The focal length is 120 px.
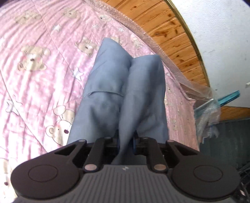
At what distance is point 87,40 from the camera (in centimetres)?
22.4

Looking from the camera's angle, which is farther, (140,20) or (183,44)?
(183,44)

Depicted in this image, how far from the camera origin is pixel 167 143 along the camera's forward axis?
0.09 metres

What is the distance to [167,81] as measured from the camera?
54.3cm

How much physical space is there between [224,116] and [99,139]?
2086 mm

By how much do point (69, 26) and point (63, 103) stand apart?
18.1 centimetres

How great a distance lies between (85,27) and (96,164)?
0.30 m

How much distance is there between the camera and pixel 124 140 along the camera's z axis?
0.406 ft

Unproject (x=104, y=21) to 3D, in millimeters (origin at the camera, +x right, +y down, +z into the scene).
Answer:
(-69, -268, 292)

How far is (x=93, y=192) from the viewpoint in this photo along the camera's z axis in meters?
0.04

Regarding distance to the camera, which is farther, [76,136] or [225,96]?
[225,96]

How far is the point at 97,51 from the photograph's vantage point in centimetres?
23.9

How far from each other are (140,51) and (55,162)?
44.1 centimetres

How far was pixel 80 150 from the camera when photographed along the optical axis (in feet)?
0.25

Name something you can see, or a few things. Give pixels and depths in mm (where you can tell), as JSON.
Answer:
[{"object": "wooden headboard", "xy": [176, 46], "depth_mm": 468}, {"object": "grey-blue garment", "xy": [125, 87]}, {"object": "pink bedspread", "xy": [36, 74], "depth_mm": 129}]

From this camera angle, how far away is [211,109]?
0.89 metres

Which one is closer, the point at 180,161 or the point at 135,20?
the point at 180,161

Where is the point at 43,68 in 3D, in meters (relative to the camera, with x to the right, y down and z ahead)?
(-0.127, -0.058, 0.140)
